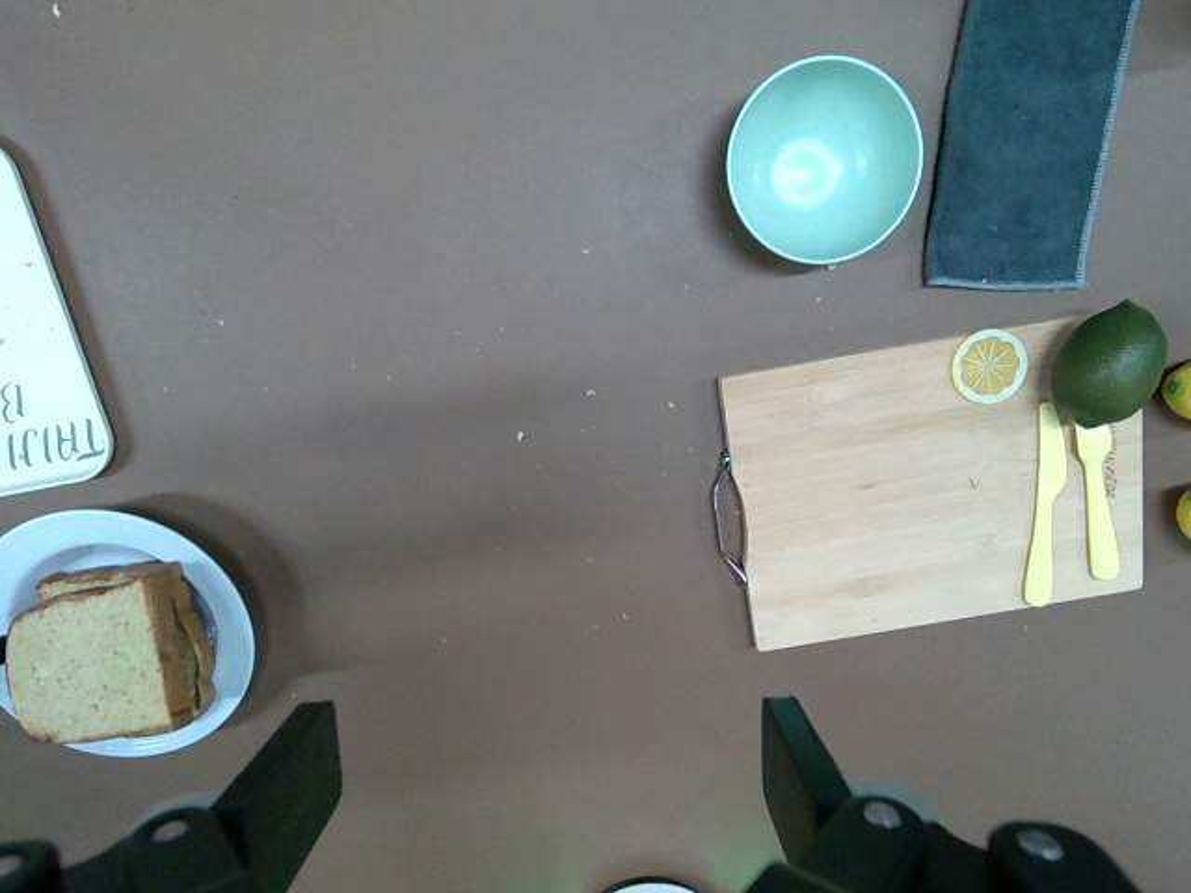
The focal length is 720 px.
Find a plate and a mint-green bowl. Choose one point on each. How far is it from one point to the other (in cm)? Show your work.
Plate: pixel (84, 538), depth ~ 56.9 cm
Mint-green bowl: pixel (825, 147), depth ~ 52.2 cm
Difference in the image plane ~ 64.4 cm
Depth difference = 56.9 - 52.2 = 4.7 cm
Total distance = sqrt(difference in the image plane**2 + depth difference**2) = sqrt(64.4**2 + 4.7**2) = 64.6 cm
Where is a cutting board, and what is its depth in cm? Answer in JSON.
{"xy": [886, 488], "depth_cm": 57.8}
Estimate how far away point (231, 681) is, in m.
0.595
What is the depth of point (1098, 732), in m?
0.641
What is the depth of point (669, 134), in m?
0.530
